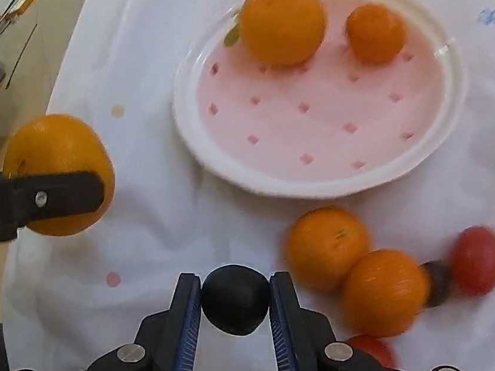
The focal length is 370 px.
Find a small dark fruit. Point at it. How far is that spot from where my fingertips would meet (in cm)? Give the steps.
Where the fingertips would meet: at (237, 292), depth ~ 12.9 cm
Small dark fruit: at (236, 299), depth ~ 11.2 cm
Ahead = object depth - fingertip depth = 11.2 - 12.9 = -1.7 cm
Right of the fingertips ~ -0.1 cm
Down from the fingertips ~ -0.3 cm
Straight-line distance = sqrt(ahead**2 + right**2 + down**2) = sqrt((-1.7)**2 + (-0.1)**2 + (-0.3)**2) = 1.7 cm
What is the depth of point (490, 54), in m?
0.196
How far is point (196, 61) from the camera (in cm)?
26.3
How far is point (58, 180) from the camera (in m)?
0.135
